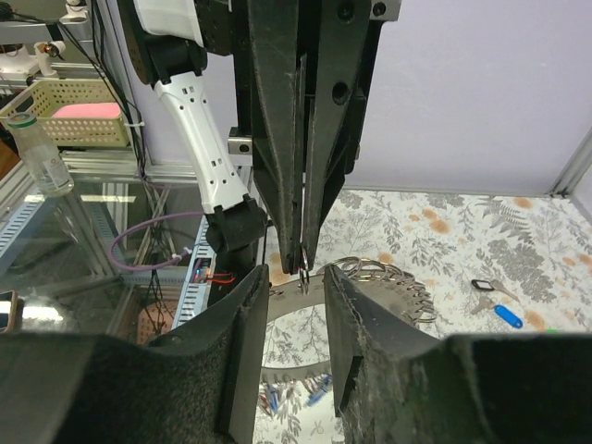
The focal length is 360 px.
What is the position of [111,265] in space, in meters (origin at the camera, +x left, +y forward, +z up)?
(0.333, 0.639, -0.071)

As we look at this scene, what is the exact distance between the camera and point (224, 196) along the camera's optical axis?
528 mm

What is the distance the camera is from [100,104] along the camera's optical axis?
0.974 m

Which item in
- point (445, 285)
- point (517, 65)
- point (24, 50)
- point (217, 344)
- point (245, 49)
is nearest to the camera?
point (217, 344)

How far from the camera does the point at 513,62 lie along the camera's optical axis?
696 mm

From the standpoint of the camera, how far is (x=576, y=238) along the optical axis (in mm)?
748

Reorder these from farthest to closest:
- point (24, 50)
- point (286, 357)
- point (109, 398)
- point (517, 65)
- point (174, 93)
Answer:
point (24, 50), point (517, 65), point (286, 357), point (174, 93), point (109, 398)

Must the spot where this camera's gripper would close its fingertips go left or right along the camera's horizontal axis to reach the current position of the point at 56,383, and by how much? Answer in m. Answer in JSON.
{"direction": "left", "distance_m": 0.021}

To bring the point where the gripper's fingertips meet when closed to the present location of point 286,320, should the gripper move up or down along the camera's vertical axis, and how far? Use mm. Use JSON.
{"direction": "down", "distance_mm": 132}

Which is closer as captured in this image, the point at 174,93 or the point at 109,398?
the point at 109,398

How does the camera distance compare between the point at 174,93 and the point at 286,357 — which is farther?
the point at 286,357

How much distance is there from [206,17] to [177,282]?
443 mm

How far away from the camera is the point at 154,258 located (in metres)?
0.657

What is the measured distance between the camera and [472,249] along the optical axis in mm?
710

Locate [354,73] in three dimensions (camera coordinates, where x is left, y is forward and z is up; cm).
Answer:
(-2.5, 16.1, 6.8)

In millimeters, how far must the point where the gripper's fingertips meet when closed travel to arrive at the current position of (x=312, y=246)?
18

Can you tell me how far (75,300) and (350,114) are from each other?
1.913 ft

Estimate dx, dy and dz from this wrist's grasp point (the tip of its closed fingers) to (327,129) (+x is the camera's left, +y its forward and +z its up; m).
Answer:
(-0.014, 0.013, 0.062)

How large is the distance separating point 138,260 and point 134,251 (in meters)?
0.025

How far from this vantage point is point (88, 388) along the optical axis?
0.103 feet

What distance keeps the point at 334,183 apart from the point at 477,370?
0.183 m

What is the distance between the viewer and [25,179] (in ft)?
2.606

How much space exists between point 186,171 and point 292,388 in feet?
1.831

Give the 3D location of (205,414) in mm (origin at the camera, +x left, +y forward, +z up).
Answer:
(16, 60, -32)

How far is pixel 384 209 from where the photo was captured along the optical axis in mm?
783

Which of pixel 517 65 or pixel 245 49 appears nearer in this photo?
pixel 245 49

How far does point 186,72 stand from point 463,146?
63.2 cm
